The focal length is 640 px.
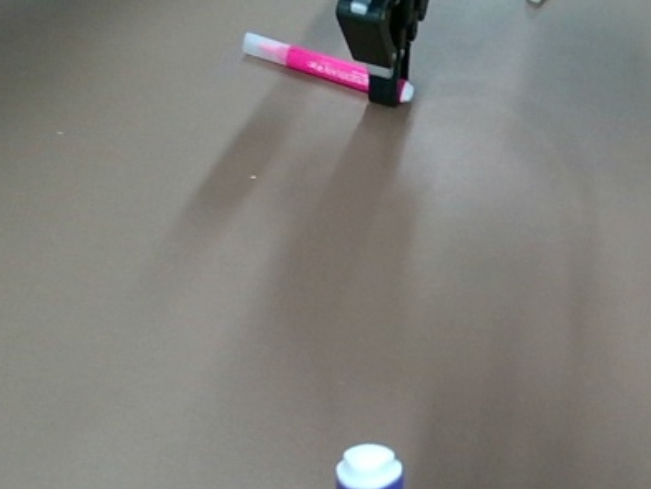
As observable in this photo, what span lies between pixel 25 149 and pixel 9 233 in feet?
0.235

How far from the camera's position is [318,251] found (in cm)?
40.1

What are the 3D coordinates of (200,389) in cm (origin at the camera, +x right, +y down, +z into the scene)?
(-6.5, 7.6, 34.2)

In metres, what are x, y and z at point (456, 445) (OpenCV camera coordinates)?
(0.068, 0.105, 0.322)

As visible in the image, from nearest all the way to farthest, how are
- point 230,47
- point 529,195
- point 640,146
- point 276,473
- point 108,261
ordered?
point 276,473 < point 108,261 < point 529,195 < point 640,146 < point 230,47

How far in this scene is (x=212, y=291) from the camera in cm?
38.1

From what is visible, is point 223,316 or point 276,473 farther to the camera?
point 223,316

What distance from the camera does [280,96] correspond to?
491mm

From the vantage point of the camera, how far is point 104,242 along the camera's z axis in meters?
0.402

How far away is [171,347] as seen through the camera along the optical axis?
357 millimetres

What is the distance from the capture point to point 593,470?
31.3 centimetres

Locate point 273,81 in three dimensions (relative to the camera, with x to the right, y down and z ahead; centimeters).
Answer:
(-3.7, -12.2, 50.1)

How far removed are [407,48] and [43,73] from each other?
0.261 meters

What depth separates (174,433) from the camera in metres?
0.326

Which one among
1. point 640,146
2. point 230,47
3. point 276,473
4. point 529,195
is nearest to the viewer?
point 276,473

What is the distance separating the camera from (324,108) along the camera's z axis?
1.590ft

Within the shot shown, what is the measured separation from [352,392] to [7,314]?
0.632 ft

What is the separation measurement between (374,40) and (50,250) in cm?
23.3

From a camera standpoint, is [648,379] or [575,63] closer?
[648,379]

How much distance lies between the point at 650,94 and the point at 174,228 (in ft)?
1.287

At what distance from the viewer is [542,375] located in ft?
1.140

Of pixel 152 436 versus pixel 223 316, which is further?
pixel 223 316

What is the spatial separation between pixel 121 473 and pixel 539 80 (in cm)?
41.9
